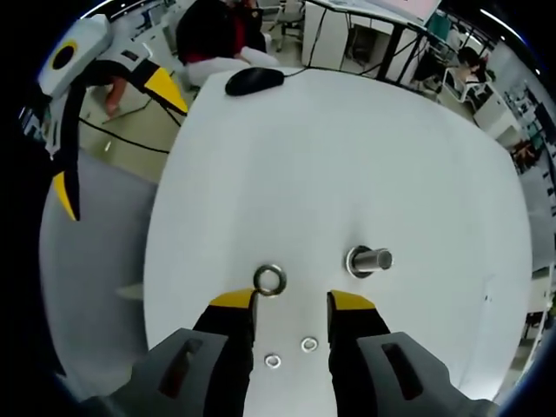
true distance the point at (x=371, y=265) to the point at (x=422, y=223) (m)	0.135
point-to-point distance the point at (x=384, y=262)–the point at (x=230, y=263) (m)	0.152
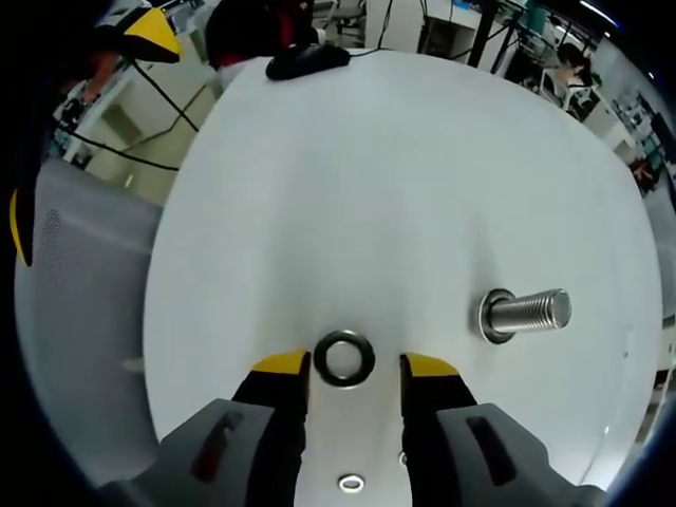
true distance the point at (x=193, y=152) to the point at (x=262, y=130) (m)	0.081
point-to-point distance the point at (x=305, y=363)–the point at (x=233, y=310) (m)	0.071
